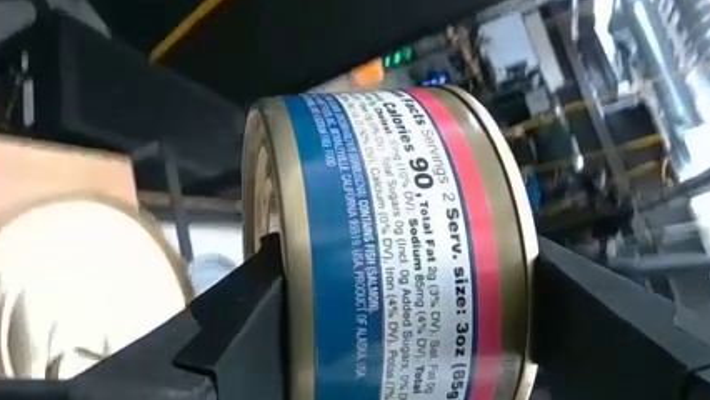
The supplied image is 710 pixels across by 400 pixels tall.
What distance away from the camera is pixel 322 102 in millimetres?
105

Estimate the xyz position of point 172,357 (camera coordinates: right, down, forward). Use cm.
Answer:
(-2.1, 1.8, 6.2)

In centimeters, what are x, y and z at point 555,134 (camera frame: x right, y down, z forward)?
(213.8, -70.4, 571.3)

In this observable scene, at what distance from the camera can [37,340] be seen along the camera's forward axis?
143mm

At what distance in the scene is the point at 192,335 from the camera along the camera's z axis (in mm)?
67

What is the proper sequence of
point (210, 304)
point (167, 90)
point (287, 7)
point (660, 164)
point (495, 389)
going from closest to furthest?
point (210, 304), point (495, 389), point (167, 90), point (287, 7), point (660, 164)

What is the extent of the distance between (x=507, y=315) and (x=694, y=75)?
569.8 cm

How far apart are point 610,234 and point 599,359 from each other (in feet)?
4.053

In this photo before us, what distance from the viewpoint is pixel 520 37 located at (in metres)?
5.842

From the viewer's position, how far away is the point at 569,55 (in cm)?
562.2

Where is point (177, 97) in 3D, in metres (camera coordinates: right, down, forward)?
(-0.395, -0.228, 1.189)

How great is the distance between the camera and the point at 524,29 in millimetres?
5830

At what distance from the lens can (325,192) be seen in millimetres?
92

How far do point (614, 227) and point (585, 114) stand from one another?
486.0 cm

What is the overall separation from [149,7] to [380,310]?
6.538 feet

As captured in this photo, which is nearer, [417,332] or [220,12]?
[417,332]

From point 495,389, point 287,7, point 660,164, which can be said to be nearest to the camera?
point 495,389

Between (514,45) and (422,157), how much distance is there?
6.275m

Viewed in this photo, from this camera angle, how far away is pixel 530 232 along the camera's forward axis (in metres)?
0.096

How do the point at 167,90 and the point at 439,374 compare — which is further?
the point at 167,90

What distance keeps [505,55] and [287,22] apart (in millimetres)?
4657

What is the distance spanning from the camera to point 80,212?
0.551 ft

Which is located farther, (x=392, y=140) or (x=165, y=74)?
(x=165, y=74)
